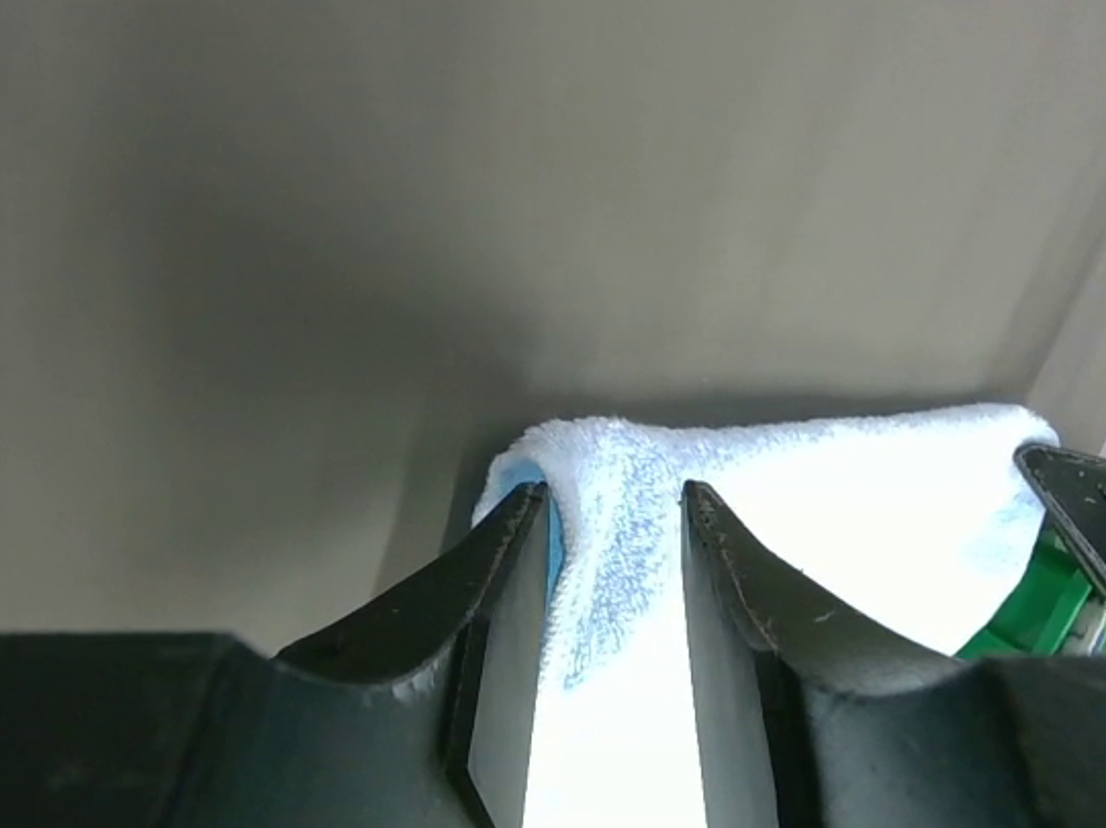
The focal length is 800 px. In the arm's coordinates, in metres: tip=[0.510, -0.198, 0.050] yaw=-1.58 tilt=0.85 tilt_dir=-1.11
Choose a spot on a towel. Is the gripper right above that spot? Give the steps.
Towel: pixel (908, 510)
Where the gripper would land: (540, 457)
Offset right in the image ≈ 0.168 m
Offset up in the image ≈ -0.099 m
Image right, in the arm's axes = (cos(yaw), sin(yaw)) = (cos(-1.58), sin(-1.58)) = (-0.009, -1.000)
Image up, in the arm's axes = (-sin(yaw), cos(yaw)) = (1.000, -0.009)
Move = offset right × image right + offset up × image up = 0.168 × (-0.009, -1.000) + (-0.099) × (1.000, -0.009) = (-0.101, -0.167) m
Target = tip + move = (0.510, -0.198) + (-0.101, -0.167) = (0.409, -0.365) m
Distance to move = √((-0.101)² + (-0.167)²) = 0.195 m
Lined up (within 0.02 m)? 0.195 ≥ 0.02, so no
